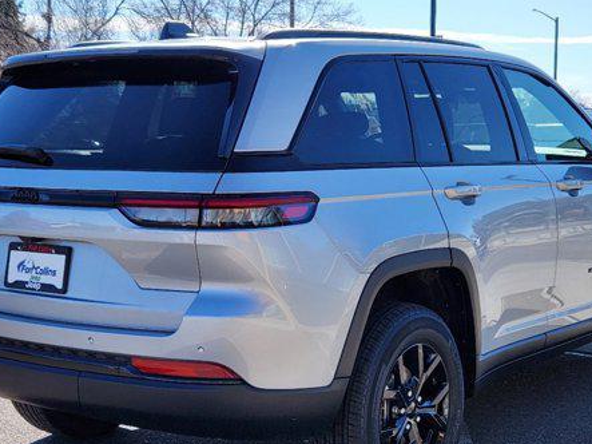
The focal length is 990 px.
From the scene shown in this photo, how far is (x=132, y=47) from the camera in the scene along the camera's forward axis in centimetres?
367

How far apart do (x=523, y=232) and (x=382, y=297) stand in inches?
37.5

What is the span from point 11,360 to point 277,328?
103cm

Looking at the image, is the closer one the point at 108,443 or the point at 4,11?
the point at 108,443

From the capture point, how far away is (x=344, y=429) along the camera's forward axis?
355 cm

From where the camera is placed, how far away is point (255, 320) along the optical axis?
3.21 m

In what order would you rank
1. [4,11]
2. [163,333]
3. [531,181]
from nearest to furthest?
1. [163,333]
2. [531,181]
3. [4,11]

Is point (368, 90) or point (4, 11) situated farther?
point (4, 11)

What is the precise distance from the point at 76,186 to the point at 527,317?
2.28 metres

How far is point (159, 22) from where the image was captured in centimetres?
3831

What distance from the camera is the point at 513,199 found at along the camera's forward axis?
444 centimetres

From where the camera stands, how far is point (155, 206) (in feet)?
10.7

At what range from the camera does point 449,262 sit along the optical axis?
13.0ft

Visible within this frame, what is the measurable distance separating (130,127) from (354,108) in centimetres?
86

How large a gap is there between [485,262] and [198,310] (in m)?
1.51

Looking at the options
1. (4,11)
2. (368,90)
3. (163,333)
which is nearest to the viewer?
(163,333)

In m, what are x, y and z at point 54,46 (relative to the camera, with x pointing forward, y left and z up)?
(36.28, 8.82, 6.40)

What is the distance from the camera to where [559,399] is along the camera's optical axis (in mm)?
5565

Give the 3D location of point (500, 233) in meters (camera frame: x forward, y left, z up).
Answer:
(4.31, -0.89, -0.05)

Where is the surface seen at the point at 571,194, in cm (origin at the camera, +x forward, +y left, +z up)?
(493, -137, 14)

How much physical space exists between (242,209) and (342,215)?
1.34 feet

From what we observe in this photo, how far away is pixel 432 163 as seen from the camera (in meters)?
4.07
